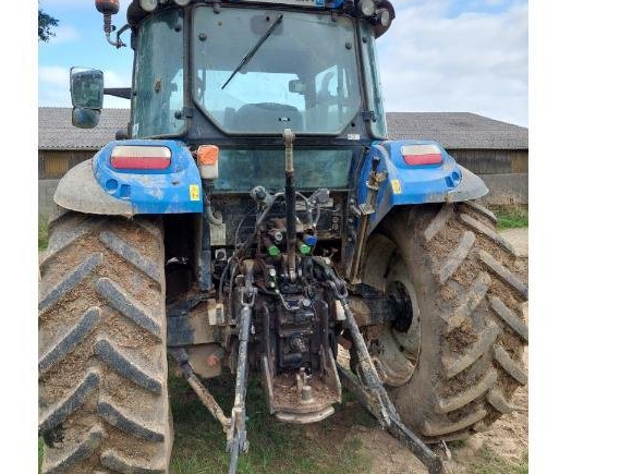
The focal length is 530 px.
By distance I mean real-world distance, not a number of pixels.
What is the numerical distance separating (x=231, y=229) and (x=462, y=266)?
115cm

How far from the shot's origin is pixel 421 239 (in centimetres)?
257

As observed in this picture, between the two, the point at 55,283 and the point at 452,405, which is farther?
the point at 452,405

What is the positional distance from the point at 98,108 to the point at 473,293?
2197 mm

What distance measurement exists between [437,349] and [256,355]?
0.83m

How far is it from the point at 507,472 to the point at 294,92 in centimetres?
225

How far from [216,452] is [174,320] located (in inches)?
30.5

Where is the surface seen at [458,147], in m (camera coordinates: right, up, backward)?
(3.81, 2.40, -14.36)

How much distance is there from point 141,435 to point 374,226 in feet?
4.71

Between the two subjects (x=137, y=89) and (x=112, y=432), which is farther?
(x=137, y=89)

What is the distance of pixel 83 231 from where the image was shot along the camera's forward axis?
6.82 feet

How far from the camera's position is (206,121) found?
8.70ft

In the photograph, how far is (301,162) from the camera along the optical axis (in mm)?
2831

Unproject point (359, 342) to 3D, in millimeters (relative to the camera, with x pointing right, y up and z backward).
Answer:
(185, -456, -2339)

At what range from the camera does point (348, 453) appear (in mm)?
2855

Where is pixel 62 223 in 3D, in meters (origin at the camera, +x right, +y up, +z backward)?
(-1.05, 0.05, -2.13)

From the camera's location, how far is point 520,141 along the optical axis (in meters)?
15.2

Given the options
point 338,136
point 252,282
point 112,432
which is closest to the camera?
point 112,432

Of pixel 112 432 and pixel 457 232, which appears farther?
pixel 457 232

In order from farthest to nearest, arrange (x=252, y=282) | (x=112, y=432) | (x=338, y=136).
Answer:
(x=338, y=136) → (x=252, y=282) → (x=112, y=432)

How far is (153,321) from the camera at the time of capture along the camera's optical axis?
2015 millimetres

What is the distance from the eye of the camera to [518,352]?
2.60 meters

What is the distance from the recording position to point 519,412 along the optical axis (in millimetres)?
3397
